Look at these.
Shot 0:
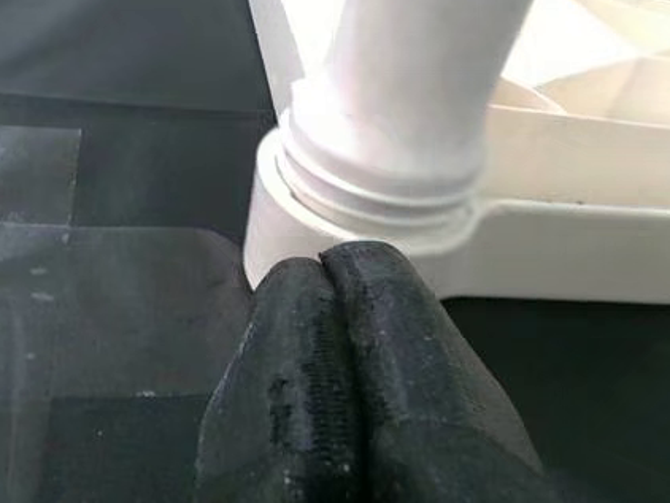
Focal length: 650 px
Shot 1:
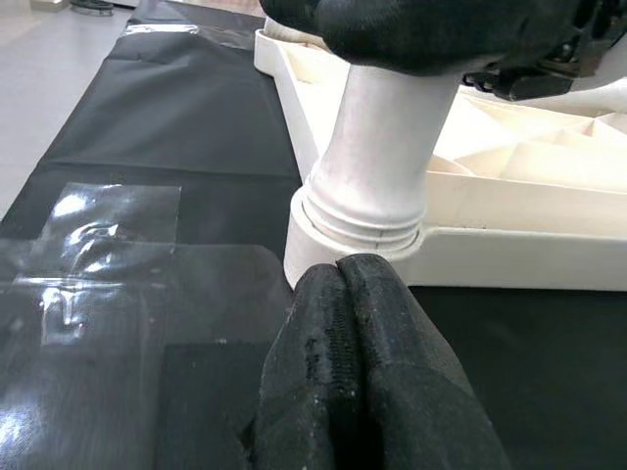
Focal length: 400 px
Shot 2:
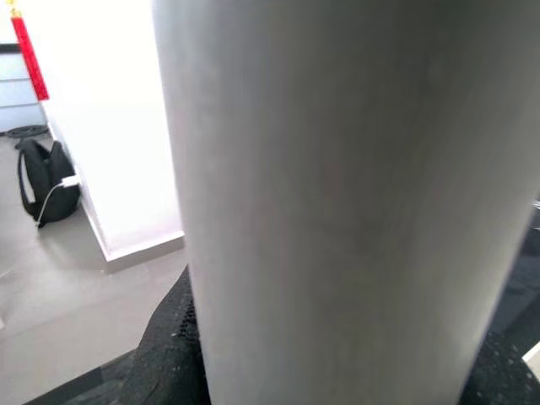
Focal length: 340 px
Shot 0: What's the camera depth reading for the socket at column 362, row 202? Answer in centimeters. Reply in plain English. Looking through the camera, the socket at column 362, row 202 is about 14.4 cm away.
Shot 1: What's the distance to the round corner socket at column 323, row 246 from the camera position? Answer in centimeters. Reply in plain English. The range from the camera to the round corner socket at column 323, row 246 is 16.6 cm.
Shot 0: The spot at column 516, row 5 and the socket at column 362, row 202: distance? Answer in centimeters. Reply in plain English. A straight line from the spot at column 516, row 5 to the socket at column 362, row 202 would be 5.1 cm long.
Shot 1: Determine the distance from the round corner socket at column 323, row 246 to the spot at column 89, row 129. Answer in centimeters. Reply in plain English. The vector from the round corner socket at column 323, row 246 to the spot at column 89, row 129 has a length of 21.1 cm.
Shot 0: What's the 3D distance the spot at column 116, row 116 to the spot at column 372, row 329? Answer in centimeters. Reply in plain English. The estimated distance from the spot at column 372, row 329 to the spot at column 116, row 116 is 18.7 cm.
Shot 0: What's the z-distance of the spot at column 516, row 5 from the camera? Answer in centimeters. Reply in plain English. Along the camera's viewing axis, the spot at column 516, row 5 is 12.3 cm out.
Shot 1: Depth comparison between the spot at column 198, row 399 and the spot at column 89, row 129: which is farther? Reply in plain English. Of the spot at column 198, row 399 and the spot at column 89, row 129, the one farther from the camera is the spot at column 89, row 129.
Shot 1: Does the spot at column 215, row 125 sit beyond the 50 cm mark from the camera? No
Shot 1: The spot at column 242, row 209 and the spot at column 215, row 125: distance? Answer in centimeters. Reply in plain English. The estimated distance from the spot at column 215, row 125 to the spot at column 242, row 209 is 11.1 cm.
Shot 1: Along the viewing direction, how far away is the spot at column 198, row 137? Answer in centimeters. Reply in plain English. From where the picture was taken, the spot at column 198, row 137 is about 29.4 cm away.
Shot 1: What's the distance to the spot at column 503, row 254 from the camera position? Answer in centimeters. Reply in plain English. The spot at column 503, row 254 is at a depth of 19.8 cm.
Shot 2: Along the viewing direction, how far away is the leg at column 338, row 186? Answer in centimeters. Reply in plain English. The leg at column 338, row 186 has a depth from the camera of 3.9 cm.
